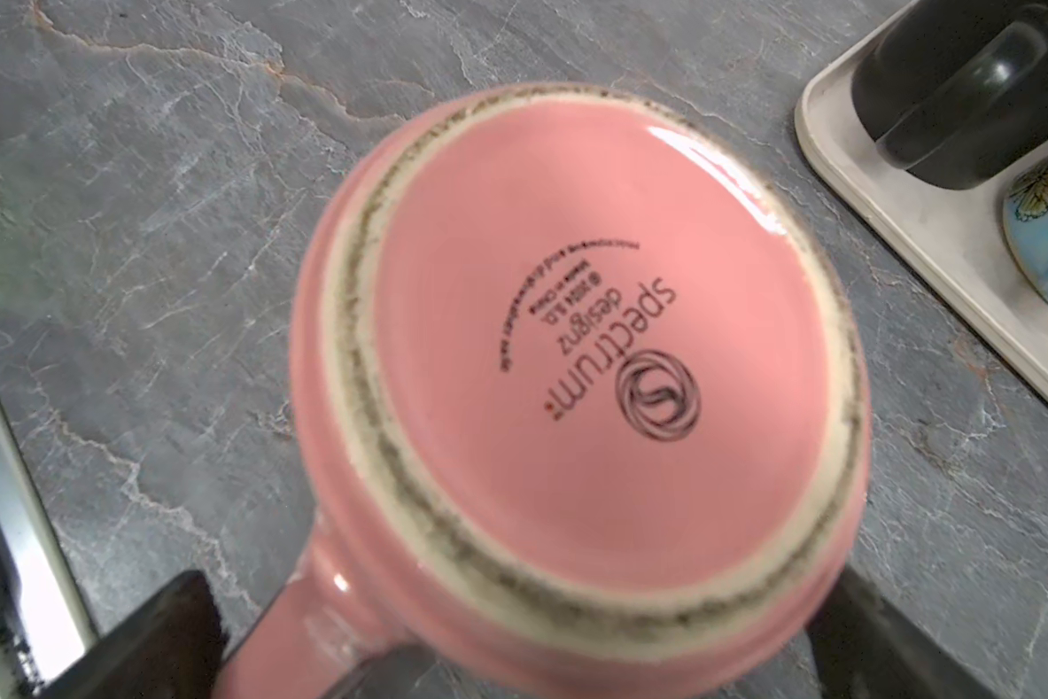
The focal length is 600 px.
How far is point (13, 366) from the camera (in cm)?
17.0
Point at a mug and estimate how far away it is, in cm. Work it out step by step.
Location: (582, 390)
Edges: (296, 428), (845, 559)
Span in the image = sqrt((845 - 296)**2 + (559 - 428)**2) = 564 px
True span ~ 6.9 cm
Depth = focal length * true span / span in the image = 600 * 6.9 / 564 = 7.3 cm
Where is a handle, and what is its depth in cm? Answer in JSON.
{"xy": [1019, 47], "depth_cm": 21.1}
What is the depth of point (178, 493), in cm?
16.5
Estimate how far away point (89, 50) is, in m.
0.220
